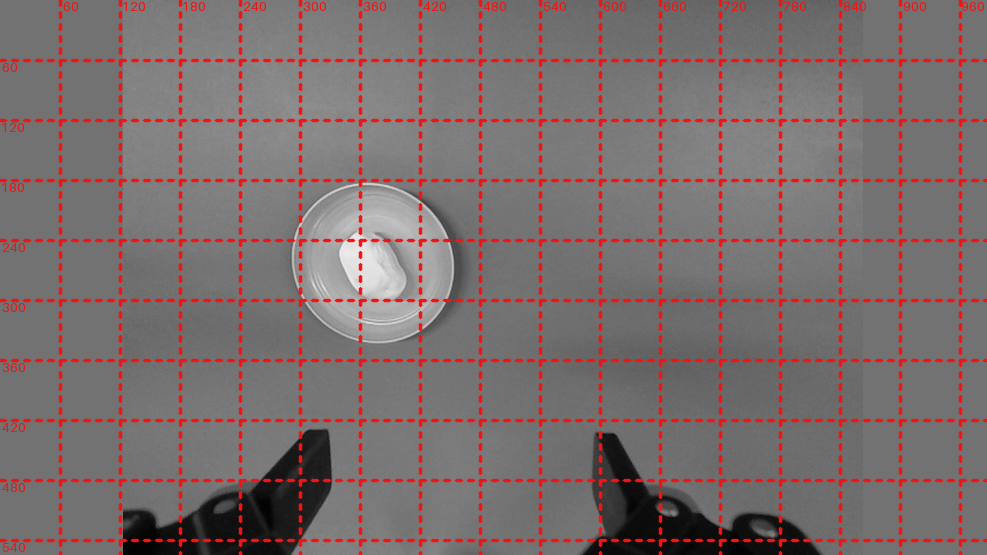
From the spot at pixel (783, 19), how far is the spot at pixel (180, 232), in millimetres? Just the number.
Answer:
766
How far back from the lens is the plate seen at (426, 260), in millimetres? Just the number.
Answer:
555
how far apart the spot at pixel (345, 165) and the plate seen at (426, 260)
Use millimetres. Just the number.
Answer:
151
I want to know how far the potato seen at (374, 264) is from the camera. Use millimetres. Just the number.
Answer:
514
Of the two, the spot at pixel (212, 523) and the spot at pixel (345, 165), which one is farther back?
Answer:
spot at pixel (345, 165)
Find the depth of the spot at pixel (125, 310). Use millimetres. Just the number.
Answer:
587
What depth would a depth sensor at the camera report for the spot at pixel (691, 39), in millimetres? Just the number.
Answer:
505
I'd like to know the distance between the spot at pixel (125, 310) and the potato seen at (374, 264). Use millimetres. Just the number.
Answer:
363
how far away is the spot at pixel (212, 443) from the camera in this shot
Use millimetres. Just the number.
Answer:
624
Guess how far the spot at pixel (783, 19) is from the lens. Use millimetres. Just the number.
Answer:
500
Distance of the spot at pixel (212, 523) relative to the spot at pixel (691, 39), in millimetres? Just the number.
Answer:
595
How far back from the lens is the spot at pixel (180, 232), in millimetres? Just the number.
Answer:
565
